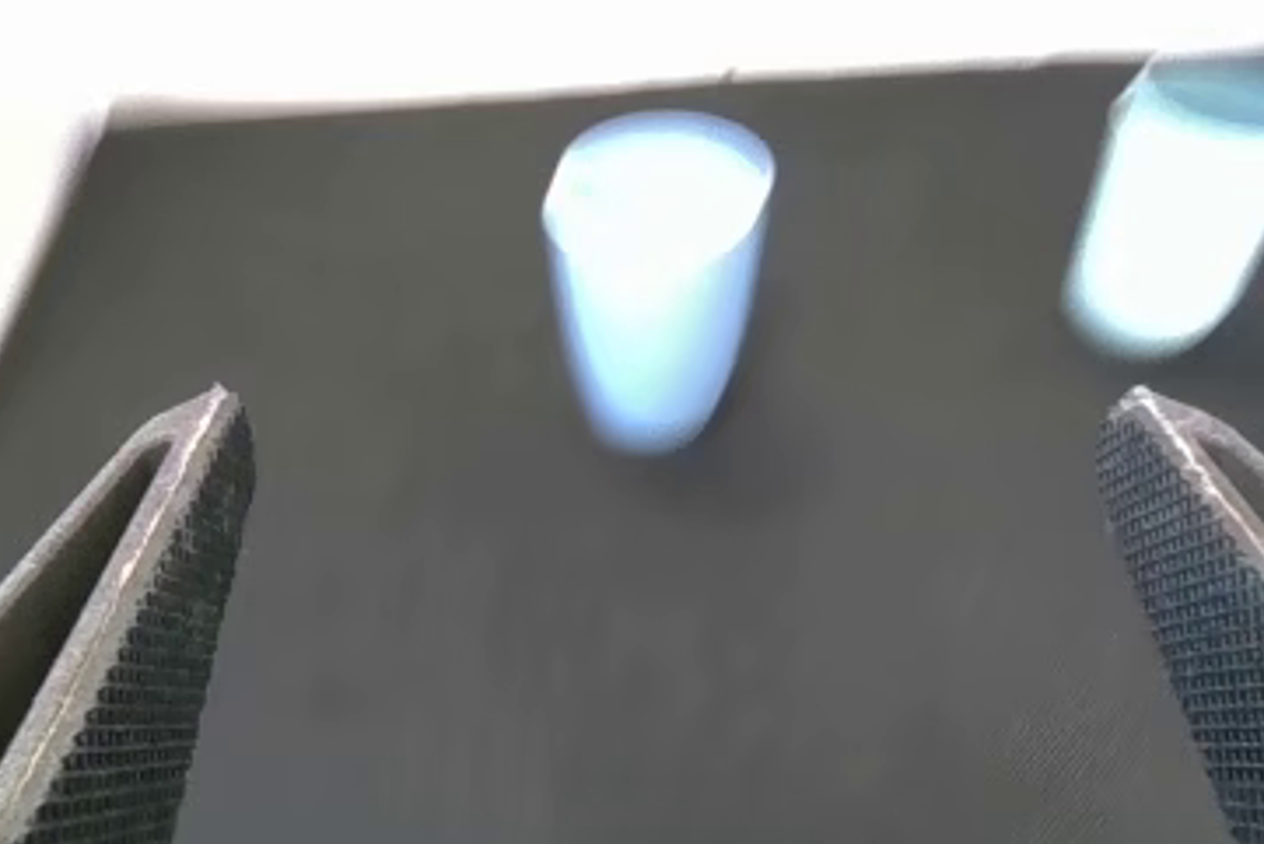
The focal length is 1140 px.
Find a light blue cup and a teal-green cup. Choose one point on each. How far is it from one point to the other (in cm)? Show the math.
Light blue cup: at (649, 278), depth ≈ 39.1 cm
Teal-green cup: at (1192, 194), depth ≈ 43.0 cm
Offset across the image ≈ 21.4 cm
Depth offset = 43.0 − 39.1 = 3.9 cm
Straight-line distance = √(offset across the image² + depth offset²) = √(21.4² + 3.9²) = 21.8 cm
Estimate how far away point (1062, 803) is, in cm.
35.3
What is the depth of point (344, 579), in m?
0.44
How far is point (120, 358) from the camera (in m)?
0.55
